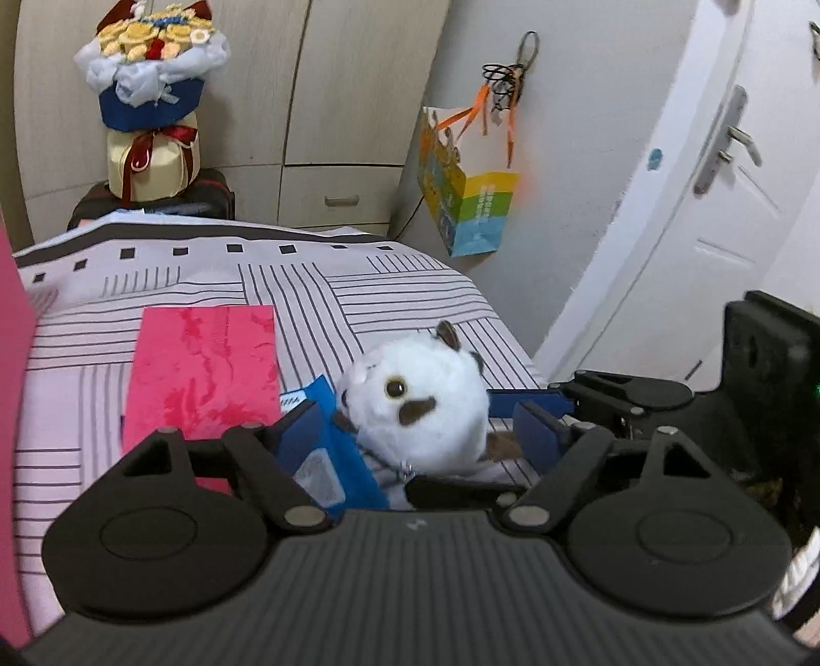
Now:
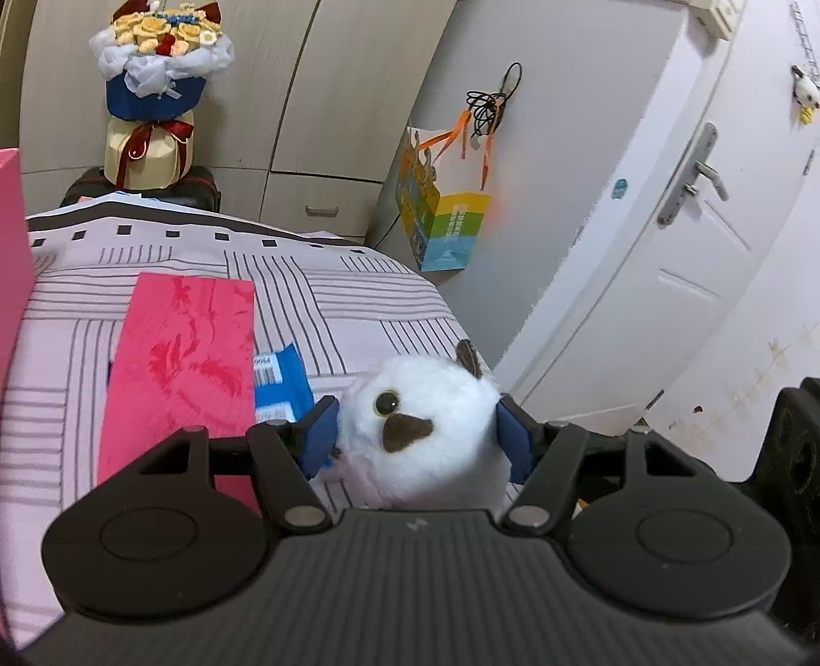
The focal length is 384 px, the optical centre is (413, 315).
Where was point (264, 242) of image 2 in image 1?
[282, 248]
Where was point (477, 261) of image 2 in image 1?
[509, 241]
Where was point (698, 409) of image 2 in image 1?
hidden
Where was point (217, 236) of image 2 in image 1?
[229, 248]
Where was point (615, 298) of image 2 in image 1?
[654, 273]
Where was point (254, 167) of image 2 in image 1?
[267, 163]
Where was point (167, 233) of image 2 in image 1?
[174, 252]
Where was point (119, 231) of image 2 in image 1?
[122, 255]
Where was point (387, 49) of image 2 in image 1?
[392, 28]
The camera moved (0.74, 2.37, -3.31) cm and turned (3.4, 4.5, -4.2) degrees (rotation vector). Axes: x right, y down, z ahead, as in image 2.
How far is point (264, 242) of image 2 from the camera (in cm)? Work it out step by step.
In image 1: (282, 248)
Lens distortion: too large to triangulate
Estimated depth ≈ 38.4 cm
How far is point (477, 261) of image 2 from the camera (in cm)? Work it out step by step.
In image 1: (509, 241)
Lens distortion: small
Without the rotation = (509, 241) rotated by (-3.4, -4.5, 4.2) degrees = (481, 271)
Shift in y = 271 − 261 = 10 px
Pixels from centre = 271 − 315 = -44 px
Depth = (focal length × move down − pixels from centre × move ahead) / shift = (384 × 2.37 − (-44) × (-3.31)) / 10 = (910.08 − 145.64) / 10 = 764.44 / 10 = 76.4 cm
